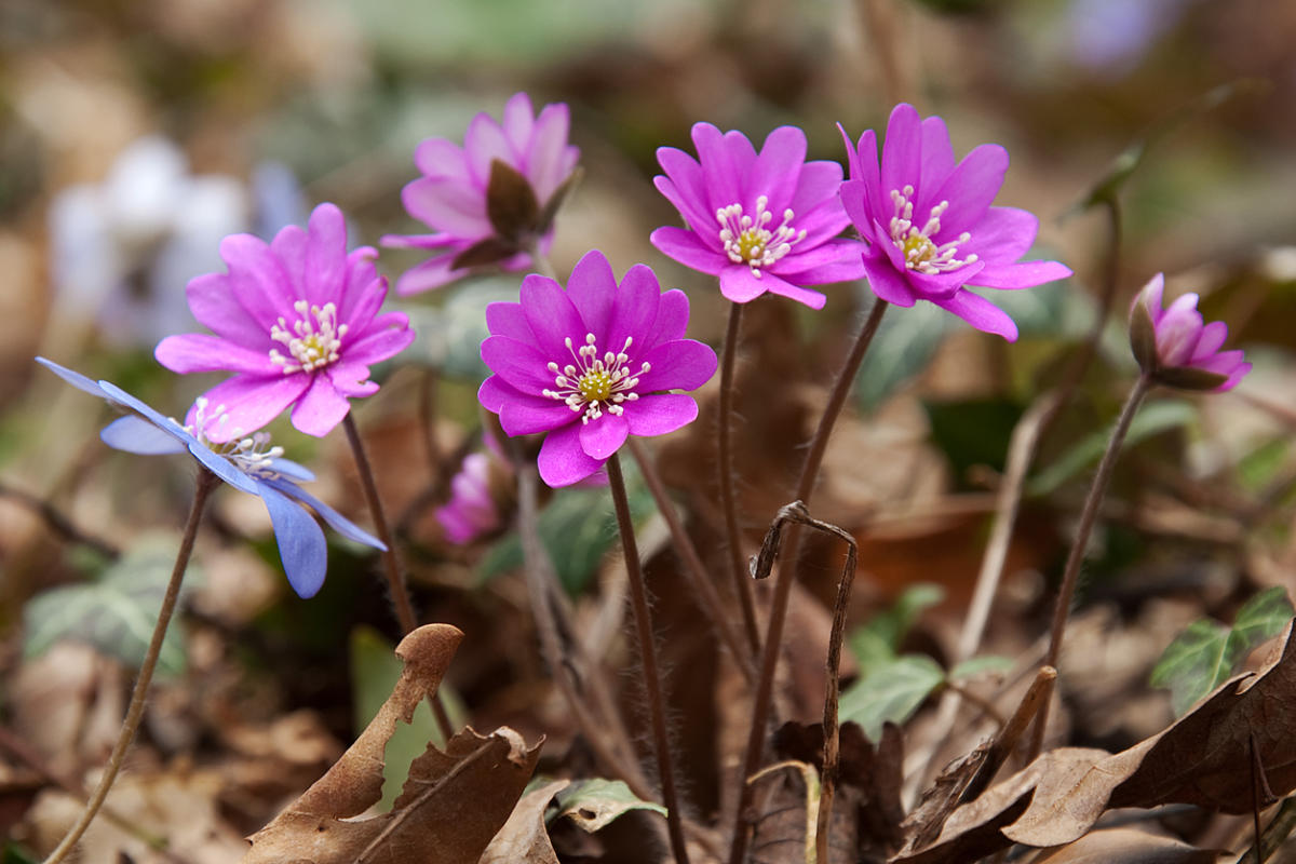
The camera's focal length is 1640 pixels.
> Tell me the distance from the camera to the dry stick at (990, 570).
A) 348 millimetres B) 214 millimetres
B
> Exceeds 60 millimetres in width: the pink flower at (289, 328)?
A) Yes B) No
B
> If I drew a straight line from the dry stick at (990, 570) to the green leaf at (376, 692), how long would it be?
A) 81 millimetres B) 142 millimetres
A
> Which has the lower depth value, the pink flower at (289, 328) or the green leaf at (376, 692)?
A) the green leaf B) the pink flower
B
